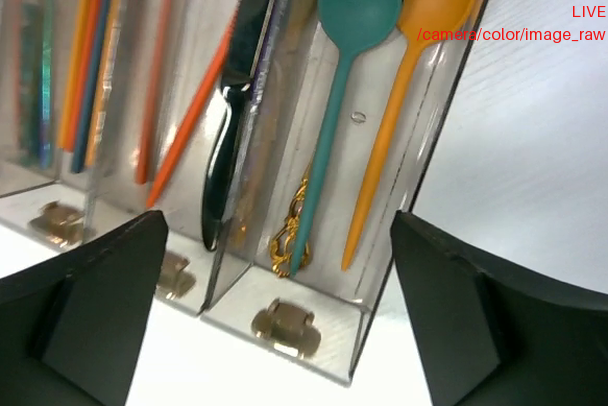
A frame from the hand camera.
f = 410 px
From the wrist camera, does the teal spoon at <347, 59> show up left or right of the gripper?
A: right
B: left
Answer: A
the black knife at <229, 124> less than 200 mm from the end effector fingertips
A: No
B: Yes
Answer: B
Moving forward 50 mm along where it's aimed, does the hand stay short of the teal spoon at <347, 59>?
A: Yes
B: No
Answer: A
